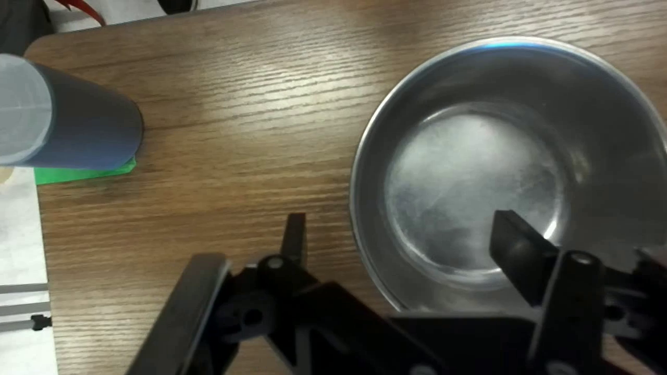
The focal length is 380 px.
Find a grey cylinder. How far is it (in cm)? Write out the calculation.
Location: (78, 119)
Endpoints: (68, 168), (72, 76)
Size in pixels = sqrt((72 - 68)**2 + (168 - 76)**2) = 92 px
Actual size ~ 4.2 cm
Distance = focal length * actual size / size in pixels = 380 * 4.2 / 92 = 17.3 cm
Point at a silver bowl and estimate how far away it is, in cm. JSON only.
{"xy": [476, 182], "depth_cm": 19.2}
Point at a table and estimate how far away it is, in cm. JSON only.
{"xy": [234, 78], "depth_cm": 20.6}
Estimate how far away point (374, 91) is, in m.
0.20
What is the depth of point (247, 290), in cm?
11.3
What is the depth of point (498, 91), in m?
0.18
